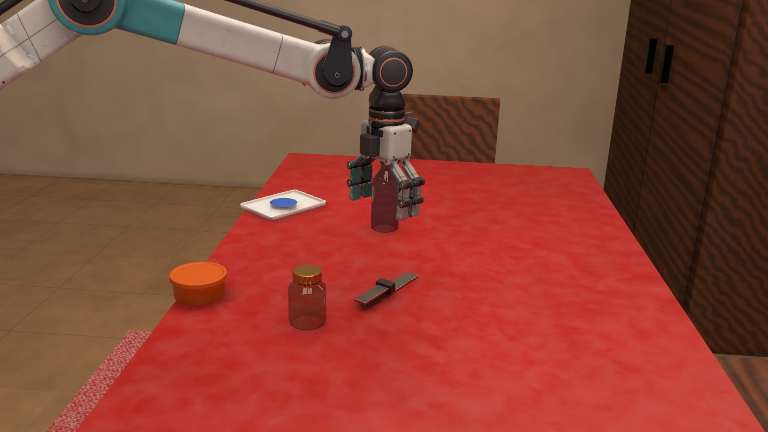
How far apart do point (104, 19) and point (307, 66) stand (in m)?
0.310

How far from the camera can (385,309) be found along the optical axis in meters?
1.335

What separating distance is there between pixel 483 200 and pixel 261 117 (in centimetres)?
252.8

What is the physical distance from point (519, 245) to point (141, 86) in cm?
318.3

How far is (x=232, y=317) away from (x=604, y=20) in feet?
10.548

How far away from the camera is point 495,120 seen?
2553 millimetres

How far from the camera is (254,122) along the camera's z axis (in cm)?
422.3

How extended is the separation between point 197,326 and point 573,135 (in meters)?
3.242

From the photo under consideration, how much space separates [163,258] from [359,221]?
1.857 metres

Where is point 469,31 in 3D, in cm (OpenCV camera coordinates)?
(46.7, -100.8, 395.3)

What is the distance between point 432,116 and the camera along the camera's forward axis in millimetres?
2565

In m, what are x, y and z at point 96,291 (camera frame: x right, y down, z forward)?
(-1.194, 0.314, 3.006)

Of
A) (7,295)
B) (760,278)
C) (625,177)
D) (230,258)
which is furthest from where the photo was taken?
(625,177)

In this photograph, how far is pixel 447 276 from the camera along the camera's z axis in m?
1.480

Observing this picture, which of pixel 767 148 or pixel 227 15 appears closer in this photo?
pixel 767 148

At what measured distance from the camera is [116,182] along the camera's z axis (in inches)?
171.77

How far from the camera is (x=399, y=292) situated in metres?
1.403

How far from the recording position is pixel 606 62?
3.954 metres

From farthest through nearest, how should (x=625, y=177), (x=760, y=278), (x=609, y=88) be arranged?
(x=609, y=88), (x=625, y=177), (x=760, y=278)

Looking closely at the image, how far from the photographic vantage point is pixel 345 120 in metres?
4.177

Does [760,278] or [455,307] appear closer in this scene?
[455,307]

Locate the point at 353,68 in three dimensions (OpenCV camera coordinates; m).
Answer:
(-0.050, -0.242, 1.187)

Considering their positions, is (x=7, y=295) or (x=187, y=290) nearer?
(x=187, y=290)
